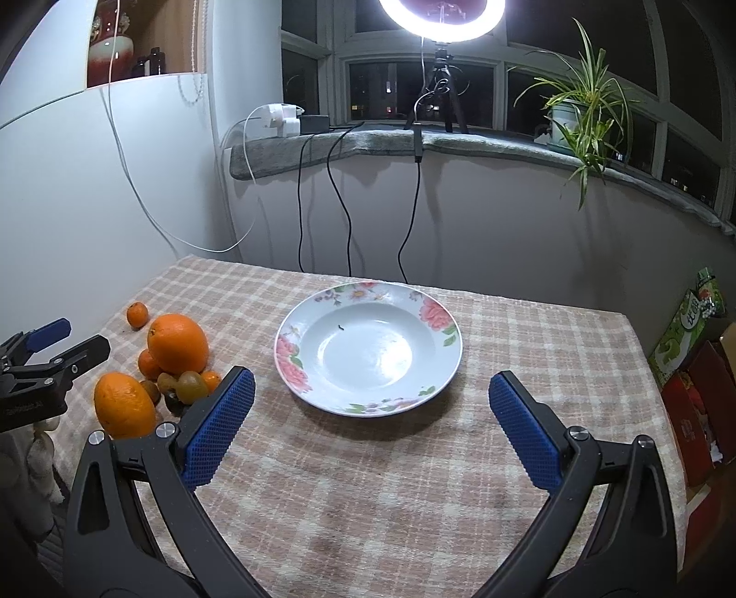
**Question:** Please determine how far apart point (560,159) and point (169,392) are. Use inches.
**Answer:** 24.9 inches

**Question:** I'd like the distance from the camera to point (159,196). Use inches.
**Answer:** 16.3 inches

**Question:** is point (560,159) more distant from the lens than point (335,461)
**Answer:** yep

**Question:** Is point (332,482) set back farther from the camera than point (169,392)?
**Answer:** nope

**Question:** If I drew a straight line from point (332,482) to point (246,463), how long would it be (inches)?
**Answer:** 2.9 inches

